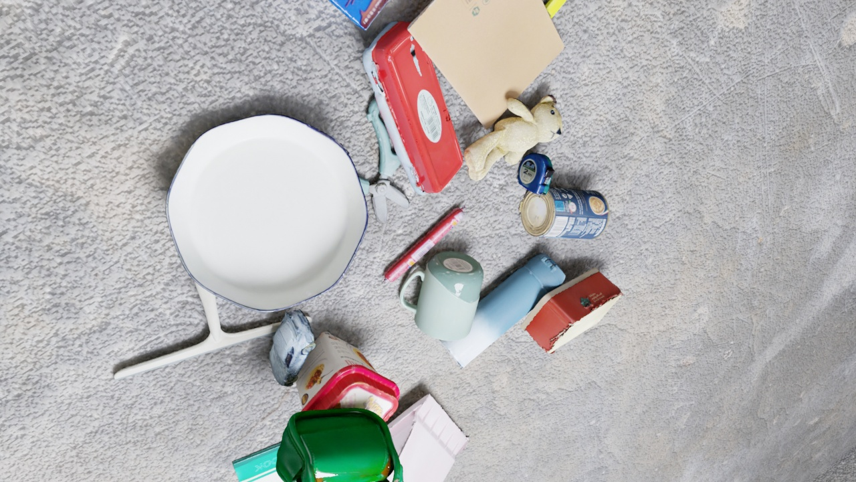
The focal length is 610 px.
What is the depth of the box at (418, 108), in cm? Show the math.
Edge pixels: (385, 27), (441, 190)
True size across the view ≈ 20.1 cm
Size in the image = sqrt((441 - 385)^2 + (190 - 27)^2) = 172 px
Distance from the camera = focal length * true size / size in the image = 610 * 20.1 / 172 = 71.3 cm
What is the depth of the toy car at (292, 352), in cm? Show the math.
Edge pixels: (308, 317), (275, 378)
True size across the view ≈ 9.0 cm
Size in the image = sqrt((308 - 275)^2 + (378 - 317)^2) = 69 px
Distance from the camera = focal length * true size / size in the image = 610 * 9.0 / 69 = 79.6 cm
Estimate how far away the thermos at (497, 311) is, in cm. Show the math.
Edge pixels: (449, 353), (556, 263)
True size across the view ≈ 21.7 cm
Size in the image = sqrt((556 - 449)^2 + (353 - 263)^2) = 140 px
Distance from the camera = focal length * true size / size in the image = 610 * 21.7 / 140 = 94.5 cm
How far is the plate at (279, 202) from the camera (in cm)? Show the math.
Edge pixels: (166, 213), (367, 213)
True size across the view ≈ 21.6 cm
Size in the image = 367 - 166 = 201 px
Distance from the camera = focal length * true size / size in the image = 610 * 21.6 / 201 = 65.6 cm
